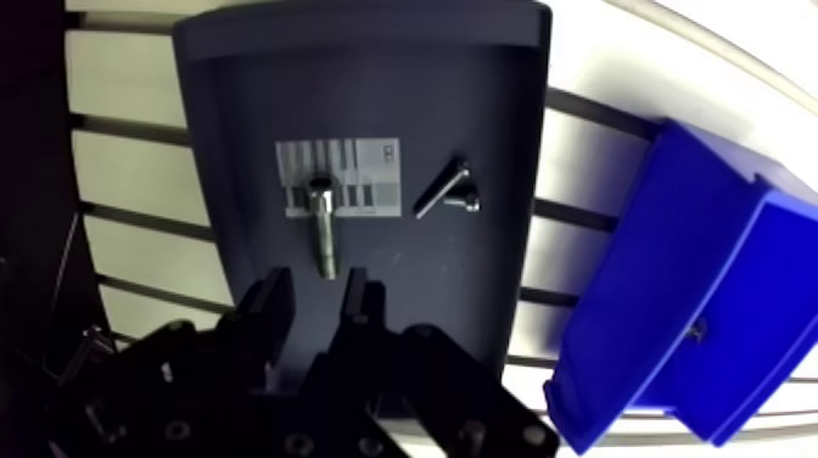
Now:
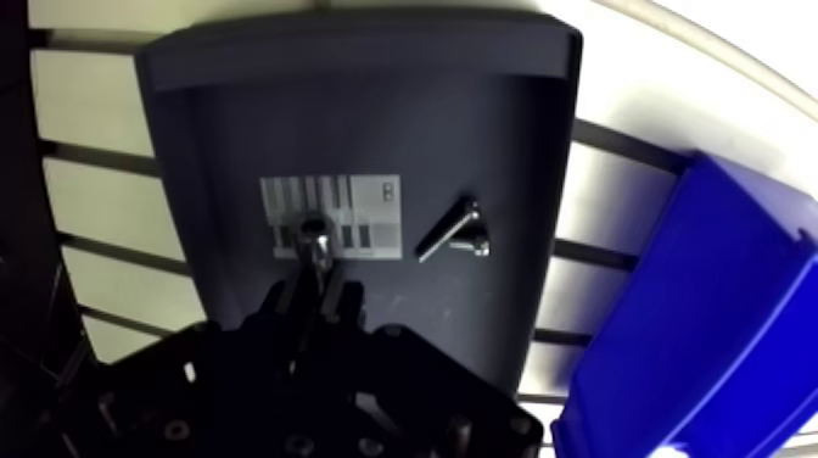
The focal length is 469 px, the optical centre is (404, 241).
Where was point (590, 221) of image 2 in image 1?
[570, 182]
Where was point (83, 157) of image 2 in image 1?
[111, 129]
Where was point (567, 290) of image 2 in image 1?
[552, 249]
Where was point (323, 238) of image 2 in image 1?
[329, 194]
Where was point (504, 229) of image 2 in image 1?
[491, 188]
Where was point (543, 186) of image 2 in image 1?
[524, 145]
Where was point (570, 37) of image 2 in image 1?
[541, 12]
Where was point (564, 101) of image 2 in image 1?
[538, 69]
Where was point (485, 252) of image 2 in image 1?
[475, 208]
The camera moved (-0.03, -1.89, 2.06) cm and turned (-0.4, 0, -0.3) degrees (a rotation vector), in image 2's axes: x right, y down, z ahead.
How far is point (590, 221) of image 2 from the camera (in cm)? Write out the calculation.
Match in image 1: (570, 182)
Lens distortion: too large to triangulate
Depth ≈ 17.7 cm
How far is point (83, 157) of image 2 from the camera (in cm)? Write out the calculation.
Match in image 1: (111, 129)
Lens distortion: too large to triangulate
Depth ≈ 16.5 cm
